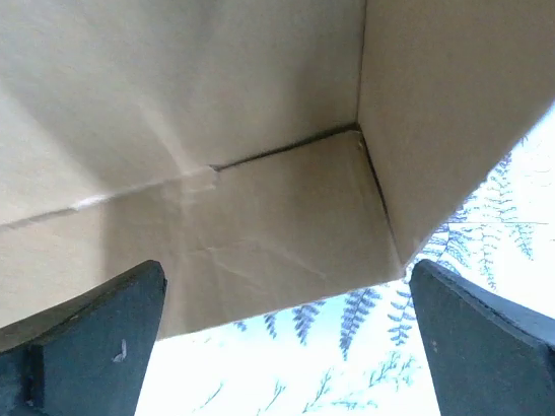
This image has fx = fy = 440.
How much further away from here is the surface at (235,376) than the surface at (444,380)? Give it in cm. Answer in JSON. Answer: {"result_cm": 6.3}
How much further away from here is the surface at (119,237) than the surface at (65,409)? Give it in cm. Answer in JSON. Answer: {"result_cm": 9.5}
The surface at (444,380) and the surface at (235,376): distance? Give it in cm. Answer in JSON. Answer: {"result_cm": 9.2}
What's the depth of the surface at (166,172) in this frame? Give it in cm. Answer in JSON. Answer: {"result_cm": 17.5}
More than 10 centimeters between the camera and the surface at (547,235)? Answer in JSON. Answer: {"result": true}
Let me know the depth of the surface at (293,223). Give it in cm. Answer in JSON. Answer: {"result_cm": 17.3}
